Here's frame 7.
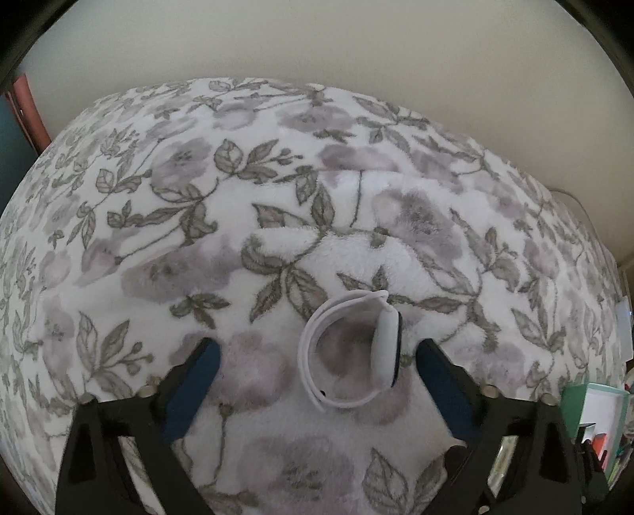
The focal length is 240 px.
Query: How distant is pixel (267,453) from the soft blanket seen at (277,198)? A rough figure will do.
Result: Approx. 6 inches
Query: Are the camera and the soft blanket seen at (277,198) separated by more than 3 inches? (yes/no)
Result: Yes
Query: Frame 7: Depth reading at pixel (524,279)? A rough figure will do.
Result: Approx. 6 inches
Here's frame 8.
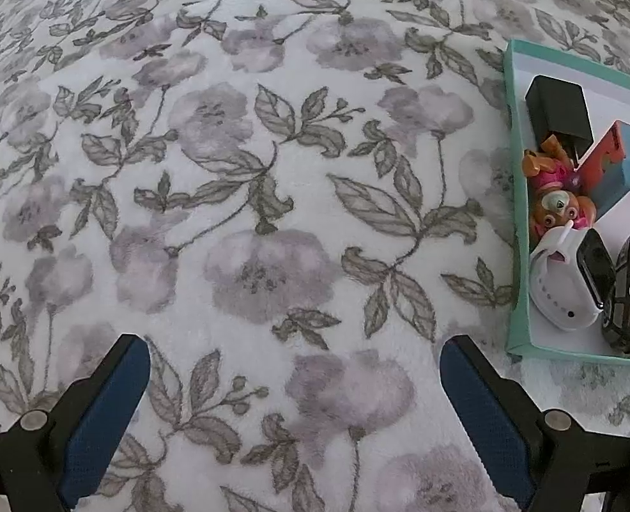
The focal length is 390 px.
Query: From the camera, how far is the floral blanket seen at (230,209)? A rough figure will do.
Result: Approx. 10 inches
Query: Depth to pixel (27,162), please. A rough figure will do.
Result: Approx. 11 inches
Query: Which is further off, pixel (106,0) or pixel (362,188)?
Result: Pixel (106,0)
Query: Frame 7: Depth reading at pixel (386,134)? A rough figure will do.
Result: Approx. 8 inches
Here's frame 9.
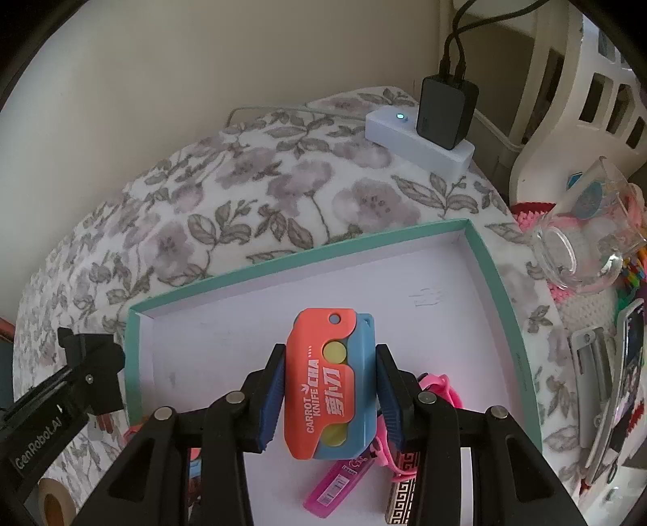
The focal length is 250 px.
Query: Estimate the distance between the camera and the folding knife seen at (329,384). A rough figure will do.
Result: Approx. 4 inches
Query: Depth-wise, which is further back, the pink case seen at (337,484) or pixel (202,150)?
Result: Pixel (202,150)
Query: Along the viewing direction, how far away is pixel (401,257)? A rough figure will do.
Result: Approx. 7 inches
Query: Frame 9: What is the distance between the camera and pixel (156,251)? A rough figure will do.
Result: Approx. 9 inches
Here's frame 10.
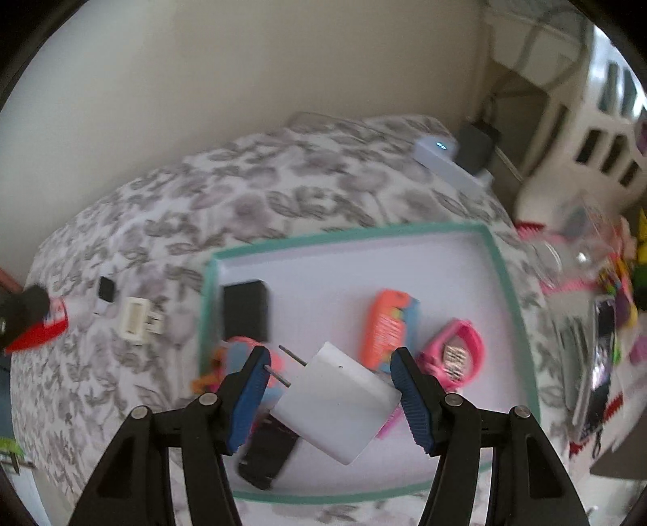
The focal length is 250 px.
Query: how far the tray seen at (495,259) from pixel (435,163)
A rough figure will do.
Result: Approx. 6 inches
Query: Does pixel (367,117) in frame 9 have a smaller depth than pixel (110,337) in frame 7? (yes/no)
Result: No
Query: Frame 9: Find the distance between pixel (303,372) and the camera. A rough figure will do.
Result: Approx. 4 inches
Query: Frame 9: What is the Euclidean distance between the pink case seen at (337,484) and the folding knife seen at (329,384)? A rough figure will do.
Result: Approx. 3 inches
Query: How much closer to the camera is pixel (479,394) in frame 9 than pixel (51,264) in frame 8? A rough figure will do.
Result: 4 inches
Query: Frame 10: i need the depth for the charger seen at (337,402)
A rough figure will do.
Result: Approx. 4 inches
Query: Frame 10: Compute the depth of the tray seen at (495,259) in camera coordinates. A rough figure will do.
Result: Approx. 8 inches
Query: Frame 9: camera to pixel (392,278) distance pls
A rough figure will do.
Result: Approx. 7 inches
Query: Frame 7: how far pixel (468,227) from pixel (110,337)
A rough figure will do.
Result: Approx. 11 inches
